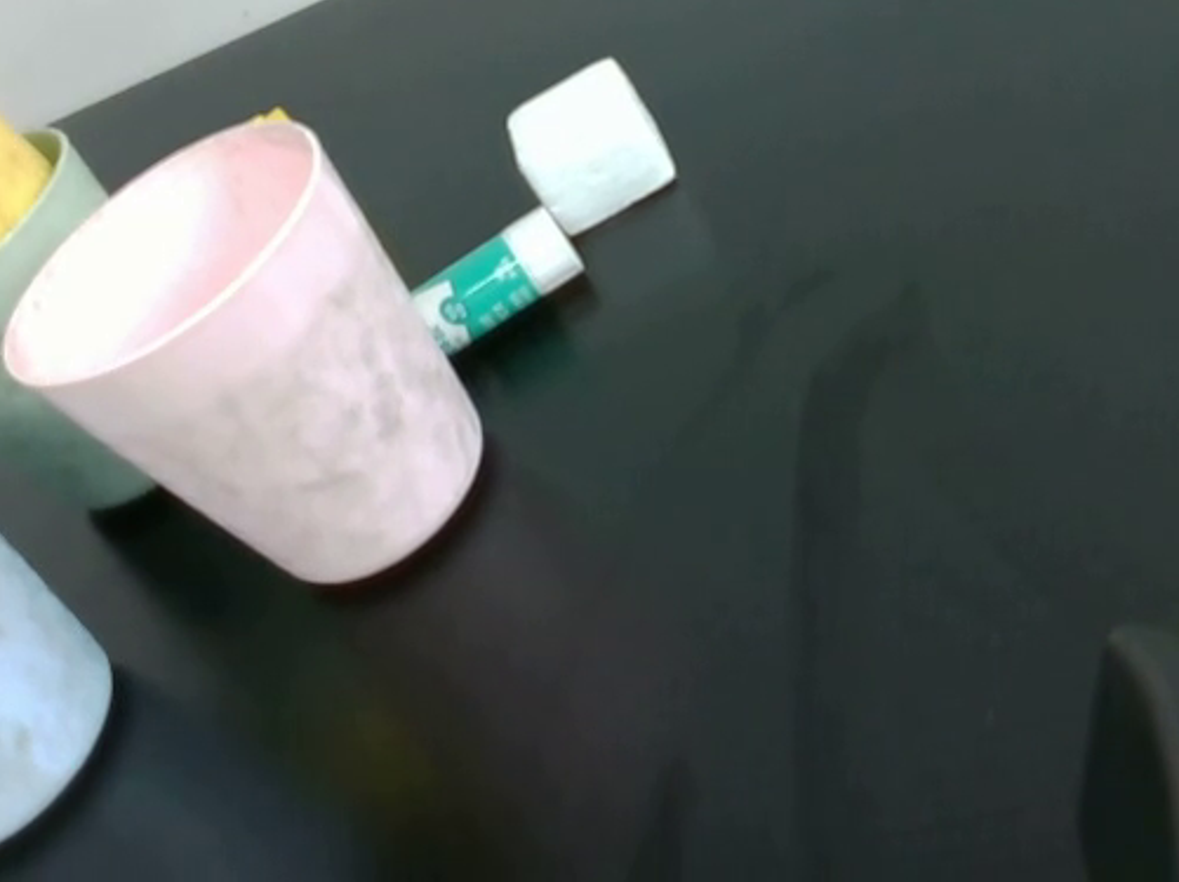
<question>A point one quarter of the way from the white block at x=589, y=142 toward the pink cup at x=260, y=368 lies on which side of the white block at x=589, y=142, right or left?</question>
<answer>Left</answer>
<question>For a loop over y counting up from 0 in top-left-origin pixel coordinates, which is reached first, the pink cup at x=260, y=368 or the white block at x=589, y=142?</question>
<answer>The white block</answer>
<question>If someone meant to list the pink cup at x=260, y=368 and the small glue stick at x=488, y=281 from right to left but mistakenly went left to right, which would they name first, the small glue stick at x=488, y=281 or the pink cup at x=260, y=368?</question>
<answer>The pink cup</answer>
<question>In OpenGL-style texture coordinates with v = 0 at the bottom of the image, which has the greater v, the pink cup at x=260, y=368 or the white block at x=589, y=142?</question>
<answer>The white block</answer>
